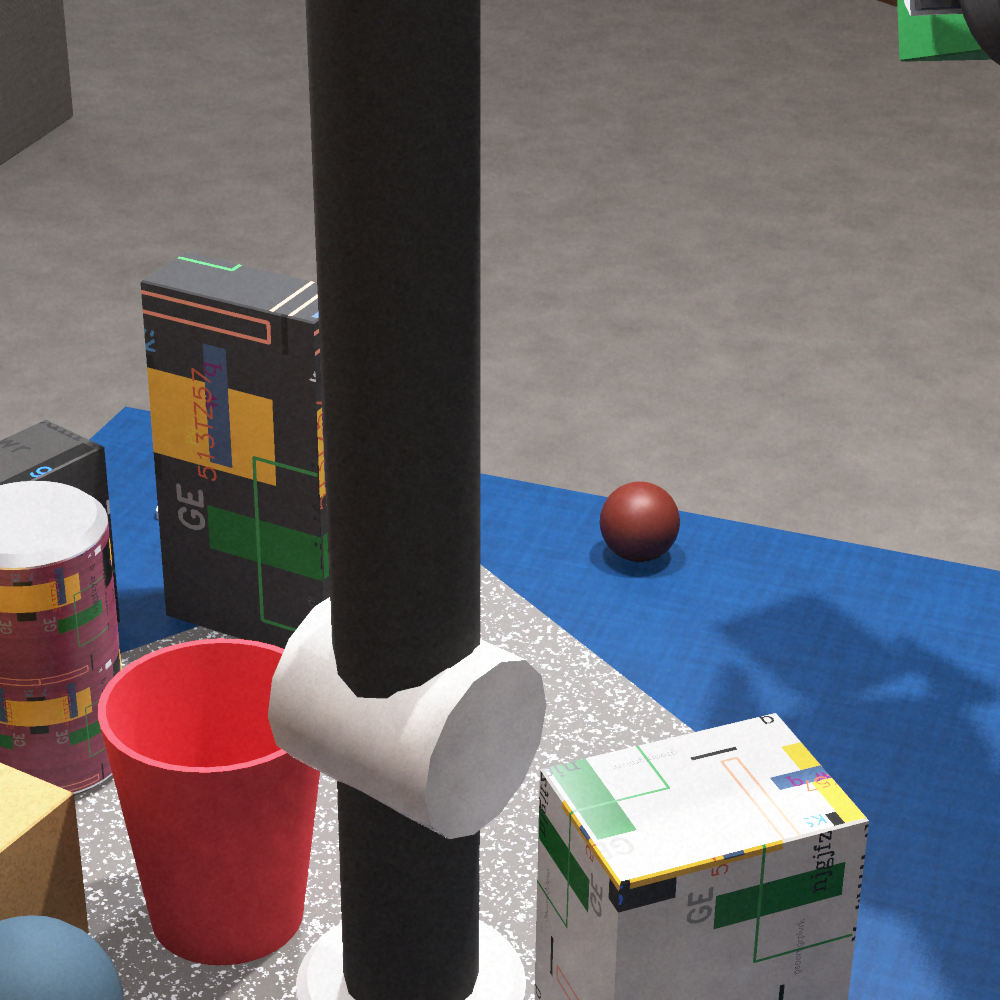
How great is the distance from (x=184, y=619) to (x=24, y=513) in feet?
0.546

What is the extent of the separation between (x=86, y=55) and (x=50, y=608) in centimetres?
303.7

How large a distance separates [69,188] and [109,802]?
245.1 centimetres

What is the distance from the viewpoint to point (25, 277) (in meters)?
3.011

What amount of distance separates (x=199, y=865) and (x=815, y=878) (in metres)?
0.251

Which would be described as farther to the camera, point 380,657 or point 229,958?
point 229,958

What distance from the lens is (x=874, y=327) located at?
290.5 cm

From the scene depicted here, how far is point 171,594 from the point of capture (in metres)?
1.059

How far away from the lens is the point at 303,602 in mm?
1021

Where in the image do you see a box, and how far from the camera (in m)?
(237, 445), 0.997 m

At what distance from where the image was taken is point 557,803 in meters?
0.693

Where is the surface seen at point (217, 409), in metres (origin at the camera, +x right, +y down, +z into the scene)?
(-0.125, -0.040, 0.993)

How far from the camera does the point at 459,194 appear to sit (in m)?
0.637

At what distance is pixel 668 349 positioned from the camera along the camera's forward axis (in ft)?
9.330

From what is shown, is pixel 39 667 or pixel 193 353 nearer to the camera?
pixel 39 667

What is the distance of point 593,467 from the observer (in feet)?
8.461

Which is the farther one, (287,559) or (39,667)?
(287,559)

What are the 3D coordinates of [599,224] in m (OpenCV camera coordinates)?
(0.141, -0.391, 3.186)
